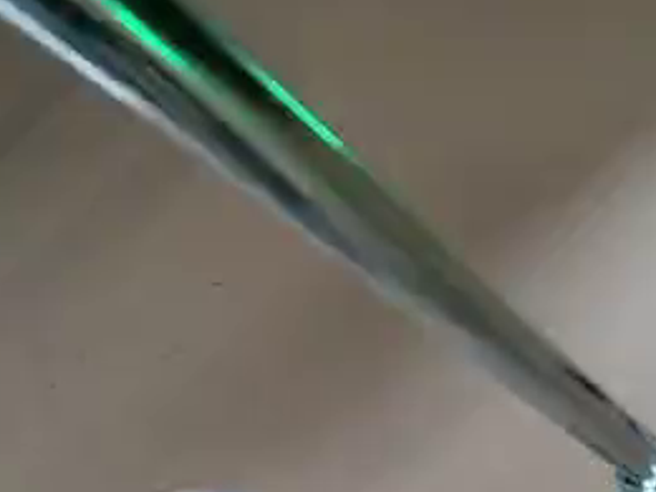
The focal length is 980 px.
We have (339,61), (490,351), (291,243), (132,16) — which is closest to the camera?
(132,16)

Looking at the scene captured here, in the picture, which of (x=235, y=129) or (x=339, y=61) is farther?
(x=339, y=61)

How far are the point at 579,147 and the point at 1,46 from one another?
2.137ft

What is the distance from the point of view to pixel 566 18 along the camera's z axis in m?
0.668

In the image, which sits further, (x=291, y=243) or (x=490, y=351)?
(x=291, y=243)

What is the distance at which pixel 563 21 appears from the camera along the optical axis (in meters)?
0.668

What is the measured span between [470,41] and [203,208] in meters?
0.238

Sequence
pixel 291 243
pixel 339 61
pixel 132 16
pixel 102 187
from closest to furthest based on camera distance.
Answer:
pixel 132 16 < pixel 291 243 < pixel 339 61 < pixel 102 187

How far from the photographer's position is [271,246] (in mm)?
723

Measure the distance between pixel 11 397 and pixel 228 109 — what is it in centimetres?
78.4

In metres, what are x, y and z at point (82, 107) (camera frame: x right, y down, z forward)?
(-0.219, -0.121, 0.921)

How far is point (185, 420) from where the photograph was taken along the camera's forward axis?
69.8 centimetres

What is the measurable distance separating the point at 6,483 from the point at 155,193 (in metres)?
0.260

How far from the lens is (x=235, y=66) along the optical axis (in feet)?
0.266

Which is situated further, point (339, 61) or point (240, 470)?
point (339, 61)

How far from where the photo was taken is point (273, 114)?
8.5 cm

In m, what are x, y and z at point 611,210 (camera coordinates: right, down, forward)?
(0.170, -0.021, 0.587)

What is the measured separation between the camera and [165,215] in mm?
800

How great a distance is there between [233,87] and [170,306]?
2.248 ft

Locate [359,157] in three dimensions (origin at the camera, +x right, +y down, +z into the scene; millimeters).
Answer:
(23, -61, 713)

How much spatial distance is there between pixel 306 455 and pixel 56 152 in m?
0.423

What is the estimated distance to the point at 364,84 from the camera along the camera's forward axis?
0.742 meters

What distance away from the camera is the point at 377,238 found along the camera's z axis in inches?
3.92
